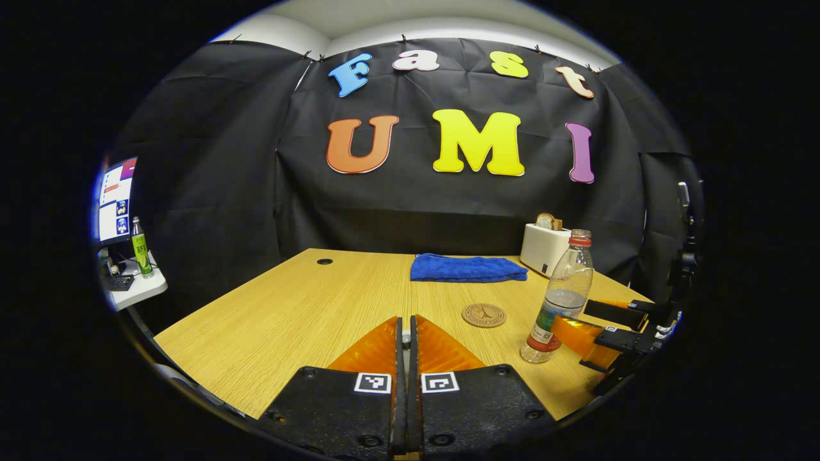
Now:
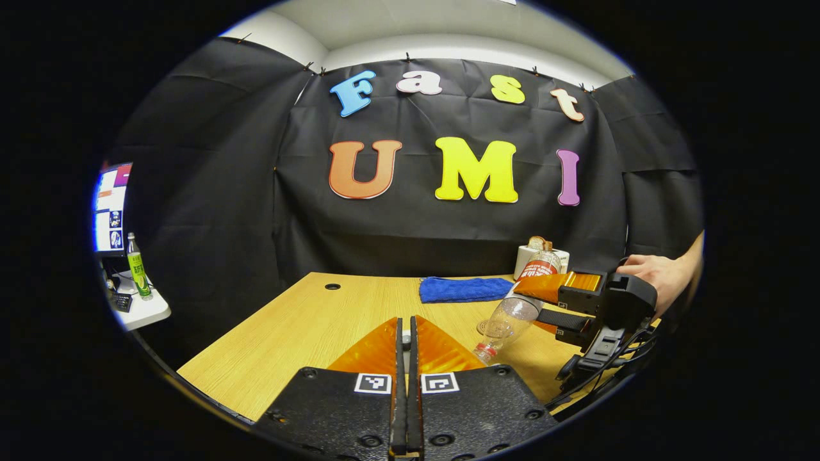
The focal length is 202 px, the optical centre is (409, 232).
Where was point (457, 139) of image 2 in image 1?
[455, 111]
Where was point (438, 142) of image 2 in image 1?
[435, 114]
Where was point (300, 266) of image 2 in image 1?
[300, 242]
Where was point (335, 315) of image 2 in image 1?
[316, 288]
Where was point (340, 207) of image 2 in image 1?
[337, 182]
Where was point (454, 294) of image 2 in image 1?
[446, 273]
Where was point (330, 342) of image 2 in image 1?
[301, 312]
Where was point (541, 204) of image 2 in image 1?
[551, 179]
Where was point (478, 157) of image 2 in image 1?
[478, 129]
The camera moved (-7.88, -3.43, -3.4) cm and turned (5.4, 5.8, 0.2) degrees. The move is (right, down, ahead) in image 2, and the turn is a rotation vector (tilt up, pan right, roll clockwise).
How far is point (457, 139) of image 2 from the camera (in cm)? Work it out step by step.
Same point in image 1: (455, 111)
Lens distortion: too large to triangulate
Estimated depth ≈ 69.0 cm
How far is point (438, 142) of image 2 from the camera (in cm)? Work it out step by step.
Same point in image 1: (435, 114)
Lens distortion: too large to triangulate
Estimated depth ≈ 69.9 cm
